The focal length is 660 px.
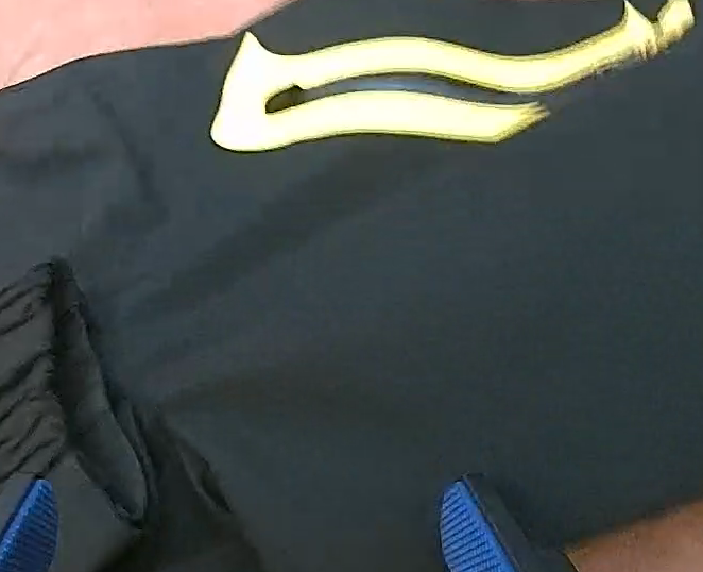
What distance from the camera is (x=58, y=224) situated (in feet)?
0.569

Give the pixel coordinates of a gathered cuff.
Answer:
(13, 363)

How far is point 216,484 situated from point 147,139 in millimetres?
98

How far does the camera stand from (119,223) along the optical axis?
0.170 m

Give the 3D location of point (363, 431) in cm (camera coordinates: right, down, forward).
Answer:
(0.3, 2.9, 13.1)

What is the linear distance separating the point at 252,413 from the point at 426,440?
3.9 cm

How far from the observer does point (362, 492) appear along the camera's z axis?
0.423 feet

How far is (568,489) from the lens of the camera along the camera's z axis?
11.8 centimetres

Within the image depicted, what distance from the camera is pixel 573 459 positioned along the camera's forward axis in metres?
0.118

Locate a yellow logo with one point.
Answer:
(421, 113)

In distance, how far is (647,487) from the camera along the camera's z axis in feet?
0.373

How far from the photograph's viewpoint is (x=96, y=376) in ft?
0.505

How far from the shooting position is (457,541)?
102 mm

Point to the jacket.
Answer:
(469, 319)

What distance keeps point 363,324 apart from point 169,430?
53 millimetres

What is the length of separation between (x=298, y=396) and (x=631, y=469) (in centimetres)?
7.0

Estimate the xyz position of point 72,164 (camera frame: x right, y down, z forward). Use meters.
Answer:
(-0.080, -0.037, 0.179)
